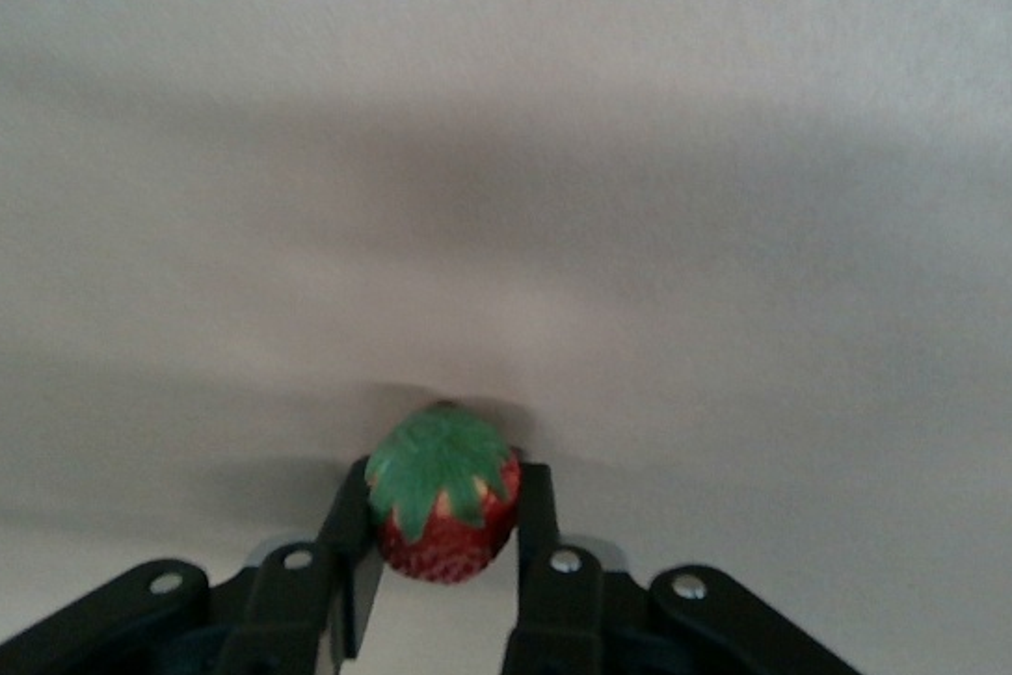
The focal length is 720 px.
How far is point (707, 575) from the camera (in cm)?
11.0
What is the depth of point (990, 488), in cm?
17.0
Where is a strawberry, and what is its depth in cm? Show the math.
Pixel: (445, 475)
Endpoints: (387, 559), (496, 432)
Apparent span = sqrt((496 - 387)^2 + (559 - 432)^2) = 167 px
True span ≈ 3.1 cm
Depth = focal length * true span / apparent span = 720 * 3.1 / 167 = 13.4 cm
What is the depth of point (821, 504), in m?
0.168
